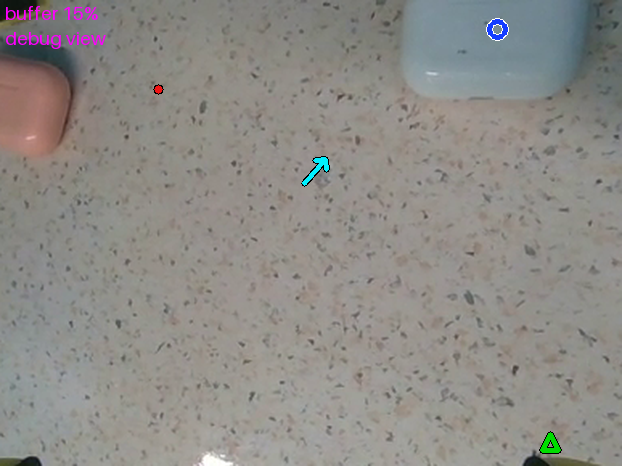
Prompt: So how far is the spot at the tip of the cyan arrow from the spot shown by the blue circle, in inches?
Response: Just about 3 in.

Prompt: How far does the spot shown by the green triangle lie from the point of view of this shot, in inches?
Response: The spot shown by the green triangle sits about 9 in away.

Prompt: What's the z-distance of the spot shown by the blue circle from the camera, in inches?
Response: That's 8 in.

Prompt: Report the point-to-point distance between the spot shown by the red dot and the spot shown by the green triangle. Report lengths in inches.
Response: I'd say 8 in.

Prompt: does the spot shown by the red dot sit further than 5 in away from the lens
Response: Yep

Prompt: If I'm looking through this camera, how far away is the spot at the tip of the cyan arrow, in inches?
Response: About 10 in.

